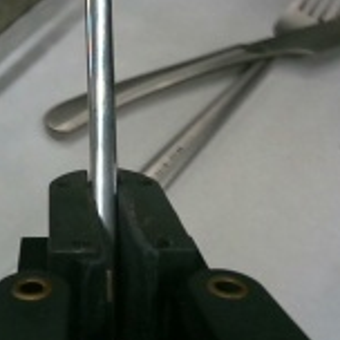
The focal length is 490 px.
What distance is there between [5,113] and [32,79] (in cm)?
2.4

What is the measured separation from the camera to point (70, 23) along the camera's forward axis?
9.99 inches

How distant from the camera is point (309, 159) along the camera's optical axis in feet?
0.795

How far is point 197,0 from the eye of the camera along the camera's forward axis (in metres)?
0.281

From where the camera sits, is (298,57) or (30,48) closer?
(30,48)

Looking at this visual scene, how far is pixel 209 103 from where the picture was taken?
24.6cm

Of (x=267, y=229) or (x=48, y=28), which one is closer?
(x=267, y=229)

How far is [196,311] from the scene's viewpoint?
0.227 ft

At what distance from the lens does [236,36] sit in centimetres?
27.3

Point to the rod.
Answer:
[99, 77]

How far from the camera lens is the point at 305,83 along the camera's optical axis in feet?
0.874

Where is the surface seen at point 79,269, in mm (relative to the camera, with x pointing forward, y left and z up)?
(75, 14, -16)

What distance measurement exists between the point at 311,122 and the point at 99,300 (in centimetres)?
19.8

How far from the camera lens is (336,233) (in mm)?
225

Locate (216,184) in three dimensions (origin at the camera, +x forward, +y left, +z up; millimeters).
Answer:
(224, -19, -6)

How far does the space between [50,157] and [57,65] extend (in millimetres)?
54

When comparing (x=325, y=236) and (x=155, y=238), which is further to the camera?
(x=325, y=236)

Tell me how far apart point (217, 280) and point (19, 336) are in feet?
0.101
